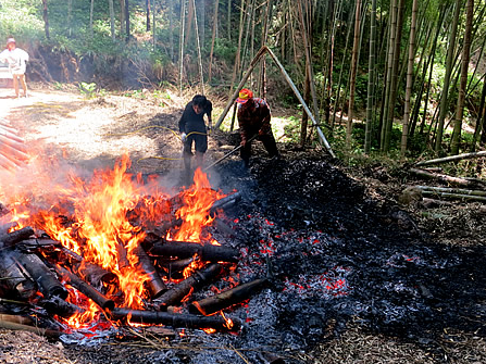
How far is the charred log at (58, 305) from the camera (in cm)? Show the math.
Endpoints: (38, 303), (84, 311)
True size ≈ 41.0 cm
Apparent size = sqrt((84 - 38)^2 + (311 - 303)^2) = 47 px
Focal length ≈ 420 px
Distance from the camera = focal length * true size / apparent size = 420 * 41.0 / 47 = 366.4 cm
